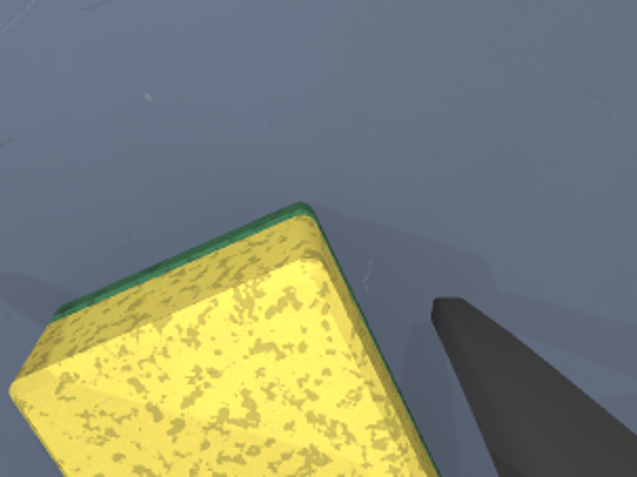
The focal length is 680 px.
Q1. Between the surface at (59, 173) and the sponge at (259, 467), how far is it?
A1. 6.3 centimeters

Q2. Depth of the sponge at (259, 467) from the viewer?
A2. 11.4 centimeters

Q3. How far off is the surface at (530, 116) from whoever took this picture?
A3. 12.4 centimeters

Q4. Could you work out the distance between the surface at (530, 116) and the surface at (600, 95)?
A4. 1.2 centimeters

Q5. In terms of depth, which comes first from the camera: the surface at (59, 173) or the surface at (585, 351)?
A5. the surface at (59, 173)

